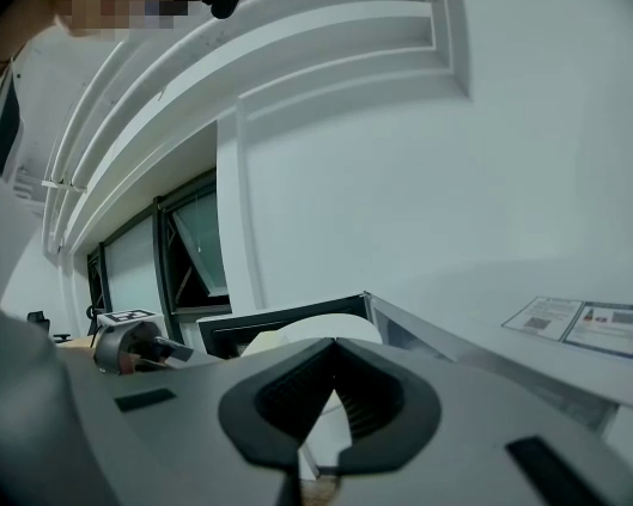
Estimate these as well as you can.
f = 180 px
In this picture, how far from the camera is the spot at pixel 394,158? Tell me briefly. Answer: Close to 51.2 centimeters.
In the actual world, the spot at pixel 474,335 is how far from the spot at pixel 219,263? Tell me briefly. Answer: About 147.3 centimeters.
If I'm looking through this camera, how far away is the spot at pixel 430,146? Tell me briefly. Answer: It's 47.7 centimeters away.
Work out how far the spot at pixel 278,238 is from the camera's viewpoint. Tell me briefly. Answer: Somewhere near 61.1 centimeters.
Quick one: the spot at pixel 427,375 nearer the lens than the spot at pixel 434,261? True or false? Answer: true
